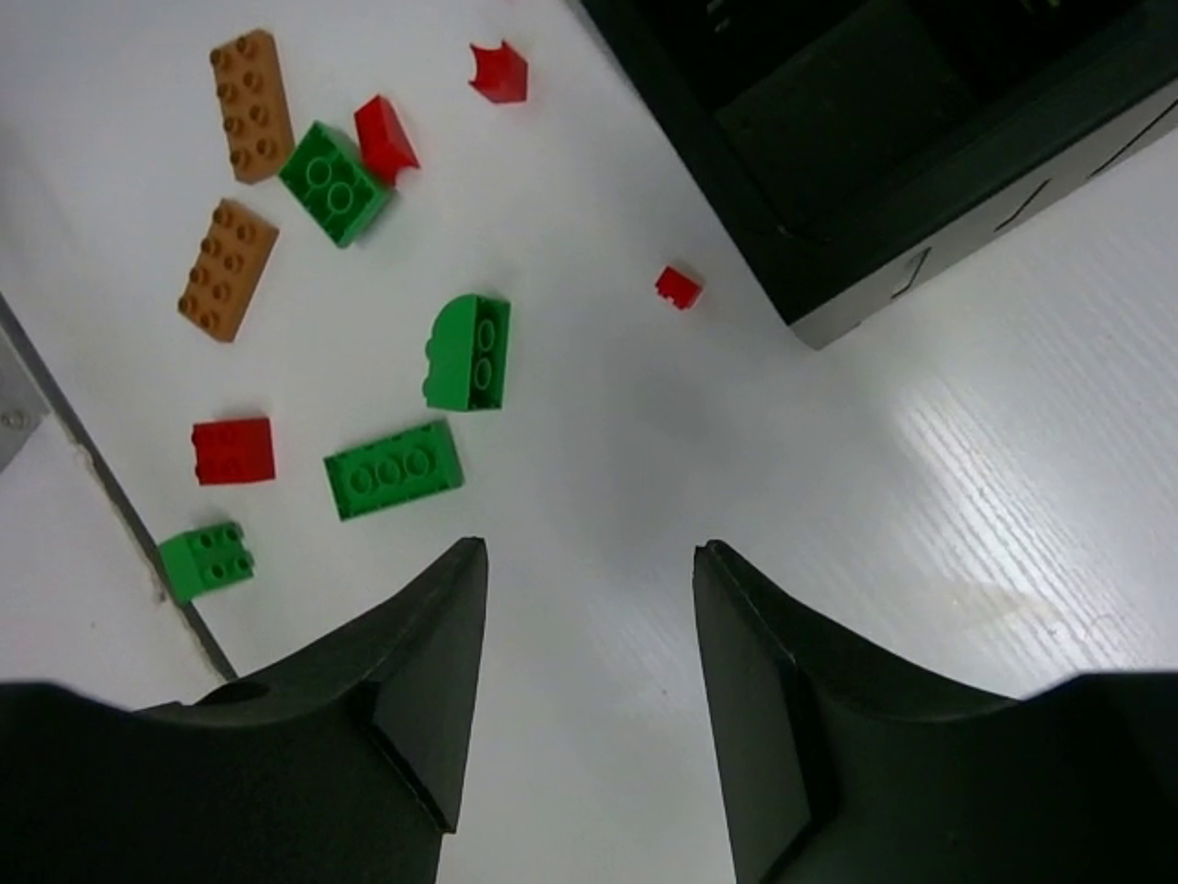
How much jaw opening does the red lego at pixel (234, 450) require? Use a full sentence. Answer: To grasp the red lego at pixel (234, 450), the gripper must open about 3.5 cm.
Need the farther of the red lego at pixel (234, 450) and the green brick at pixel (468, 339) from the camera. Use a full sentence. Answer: Comparing the red lego at pixel (234, 450) with the green brick at pixel (468, 339), the object at greater depth is the red lego.
